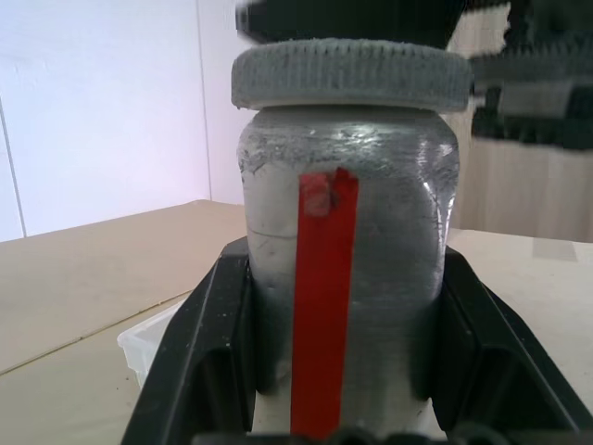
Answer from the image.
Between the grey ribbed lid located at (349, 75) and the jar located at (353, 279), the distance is 3 centimeters.
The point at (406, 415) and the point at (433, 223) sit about 4 centimeters from each other.
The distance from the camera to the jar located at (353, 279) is 6 centimeters.
